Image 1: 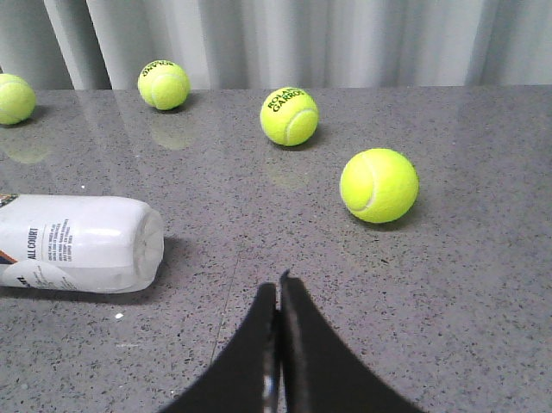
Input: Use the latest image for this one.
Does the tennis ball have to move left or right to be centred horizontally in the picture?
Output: Left
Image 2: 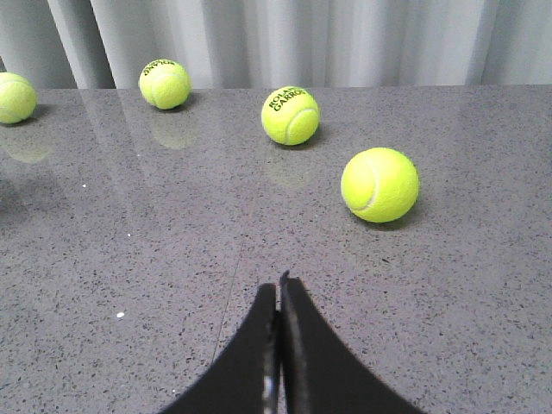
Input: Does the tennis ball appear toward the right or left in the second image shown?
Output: Right
